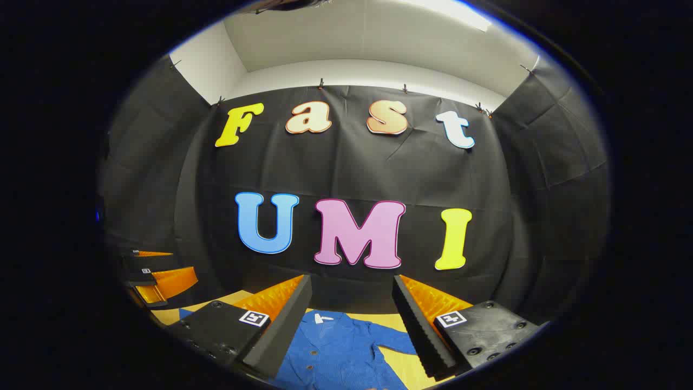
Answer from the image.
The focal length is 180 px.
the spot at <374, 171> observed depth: 70.7 cm
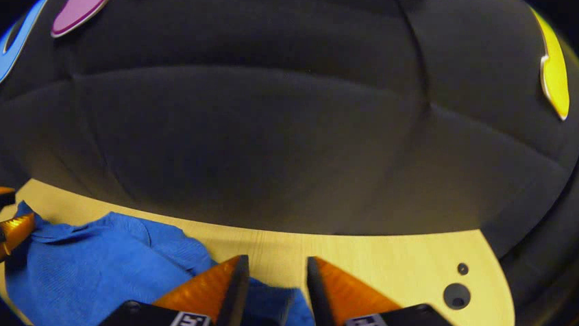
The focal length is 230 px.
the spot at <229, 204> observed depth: 24.6 cm
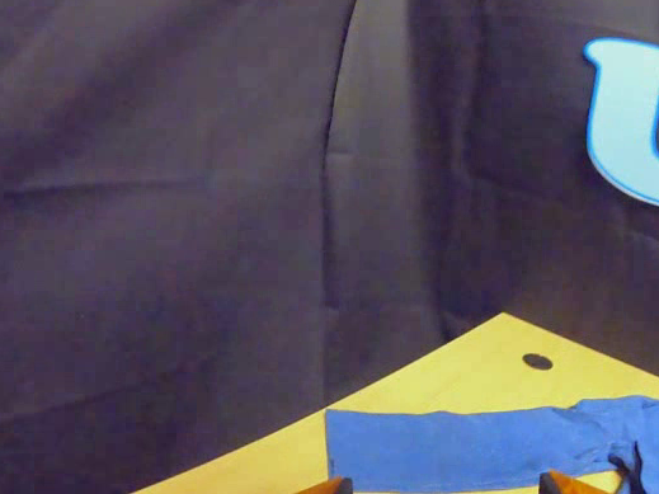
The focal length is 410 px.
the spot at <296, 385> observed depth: 73.4 cm
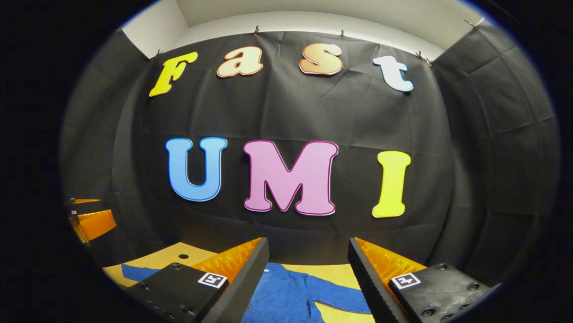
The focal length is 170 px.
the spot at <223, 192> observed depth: 66.0 cm
